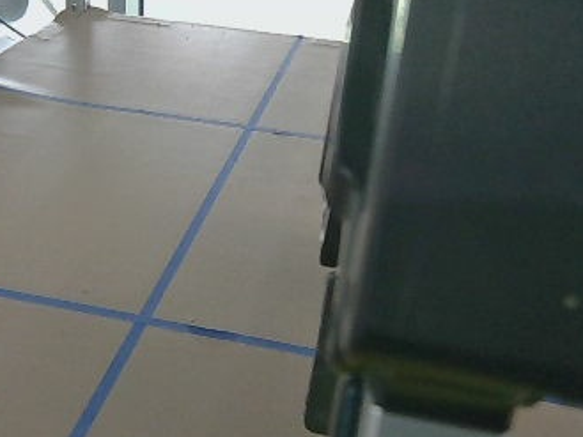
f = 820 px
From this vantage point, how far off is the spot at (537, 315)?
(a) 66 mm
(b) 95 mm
b
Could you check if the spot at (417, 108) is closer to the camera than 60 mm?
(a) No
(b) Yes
a
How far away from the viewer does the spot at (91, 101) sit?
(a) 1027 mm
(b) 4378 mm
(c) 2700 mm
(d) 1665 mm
a
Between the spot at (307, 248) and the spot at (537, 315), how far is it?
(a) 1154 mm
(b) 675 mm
b
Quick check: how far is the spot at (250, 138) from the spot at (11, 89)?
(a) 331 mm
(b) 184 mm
a
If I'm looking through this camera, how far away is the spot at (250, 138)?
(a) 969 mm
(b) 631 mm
a
